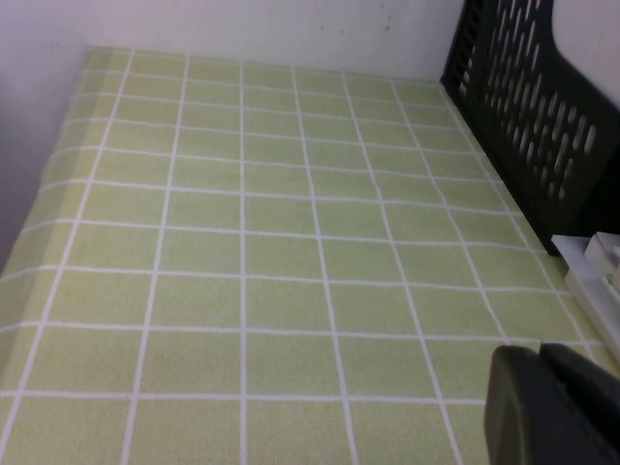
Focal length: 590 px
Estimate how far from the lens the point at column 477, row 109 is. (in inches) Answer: 20.7 in.
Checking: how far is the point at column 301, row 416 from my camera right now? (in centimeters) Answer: 27.9 cm.
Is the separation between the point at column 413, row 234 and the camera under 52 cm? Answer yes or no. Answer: Yes.
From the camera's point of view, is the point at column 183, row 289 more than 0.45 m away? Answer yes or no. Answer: No.
